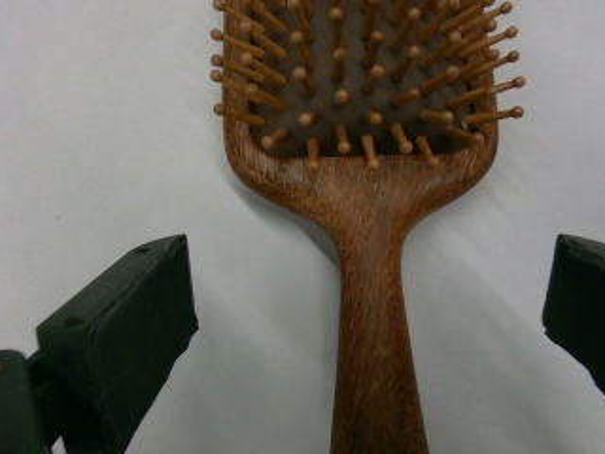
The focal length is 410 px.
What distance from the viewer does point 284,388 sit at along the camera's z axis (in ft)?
0.40

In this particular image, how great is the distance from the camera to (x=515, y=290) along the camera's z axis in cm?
12.5

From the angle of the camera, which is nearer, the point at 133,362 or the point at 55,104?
the point at 133,362

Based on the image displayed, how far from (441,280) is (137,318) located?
90 millimetres

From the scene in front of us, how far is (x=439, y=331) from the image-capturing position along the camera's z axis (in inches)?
4.83

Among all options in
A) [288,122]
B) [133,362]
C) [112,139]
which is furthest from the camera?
[112,139]

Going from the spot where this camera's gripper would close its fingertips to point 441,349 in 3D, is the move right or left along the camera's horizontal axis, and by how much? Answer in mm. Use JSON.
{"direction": "right", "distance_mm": 25}

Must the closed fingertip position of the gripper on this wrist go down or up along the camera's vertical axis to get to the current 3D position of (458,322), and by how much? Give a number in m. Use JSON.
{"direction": "down", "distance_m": 0.023}

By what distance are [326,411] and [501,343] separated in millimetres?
57

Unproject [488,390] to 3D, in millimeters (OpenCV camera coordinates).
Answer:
(56, 49, 119)

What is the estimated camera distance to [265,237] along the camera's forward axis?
0.13 m

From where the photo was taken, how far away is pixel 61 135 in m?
0.14

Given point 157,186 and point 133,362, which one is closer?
point 133,362

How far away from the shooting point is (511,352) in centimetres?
12.1

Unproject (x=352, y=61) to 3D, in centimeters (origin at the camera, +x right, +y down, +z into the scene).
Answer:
(1.2, -4.1, 10.0)

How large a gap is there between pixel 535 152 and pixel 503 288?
49 millimetres

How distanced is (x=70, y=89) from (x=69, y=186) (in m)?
0.03

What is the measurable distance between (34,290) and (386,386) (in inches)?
4.24

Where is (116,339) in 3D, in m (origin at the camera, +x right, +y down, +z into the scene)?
(-0.029, 0.017, 0.066)

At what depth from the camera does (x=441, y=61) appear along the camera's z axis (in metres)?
0.10

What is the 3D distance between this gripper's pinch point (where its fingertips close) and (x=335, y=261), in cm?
1.9

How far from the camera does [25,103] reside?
14.2 centimetres

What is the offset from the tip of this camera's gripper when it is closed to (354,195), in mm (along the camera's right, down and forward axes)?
(-2, -15, 4)

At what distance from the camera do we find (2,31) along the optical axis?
0.486 ft

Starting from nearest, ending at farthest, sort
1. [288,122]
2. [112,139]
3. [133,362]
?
[133,362] → [288,122] → [112,139]

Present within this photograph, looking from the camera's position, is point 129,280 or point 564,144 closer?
point 129,280

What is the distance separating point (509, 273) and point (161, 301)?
0.10 meters
